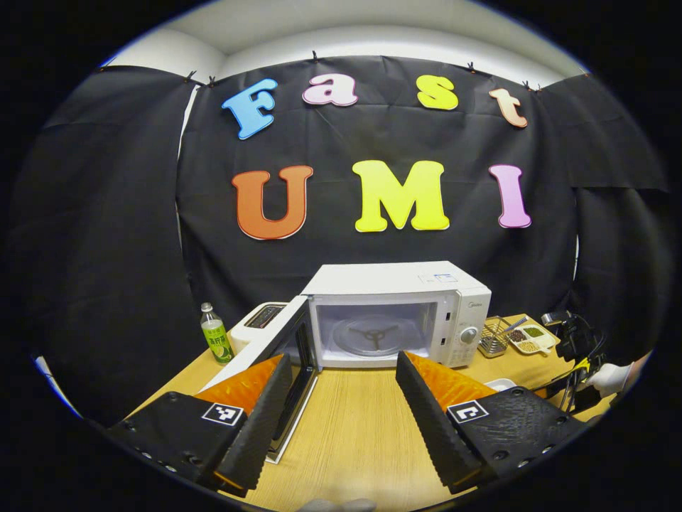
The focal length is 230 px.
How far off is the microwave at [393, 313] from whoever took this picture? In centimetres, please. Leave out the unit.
63.2

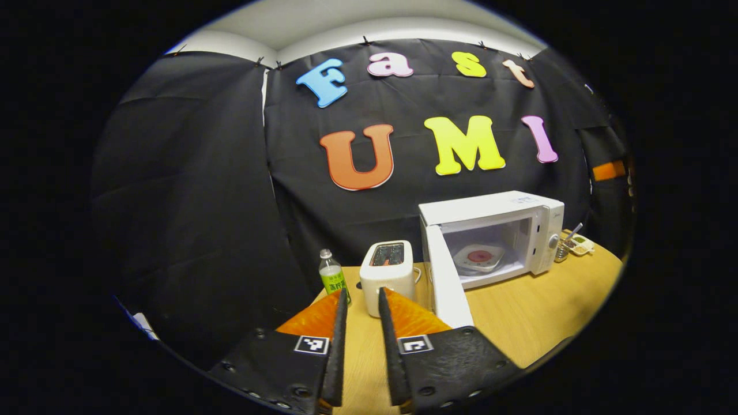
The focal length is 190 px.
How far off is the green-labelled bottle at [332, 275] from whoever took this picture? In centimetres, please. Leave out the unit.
40.3

